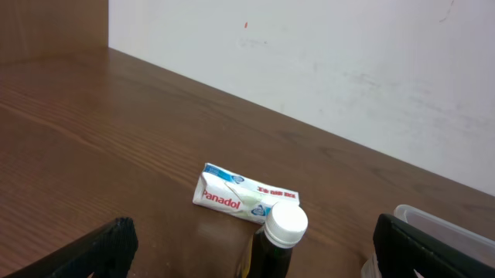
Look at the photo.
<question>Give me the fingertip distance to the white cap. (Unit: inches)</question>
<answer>3.8 inches.</answer>
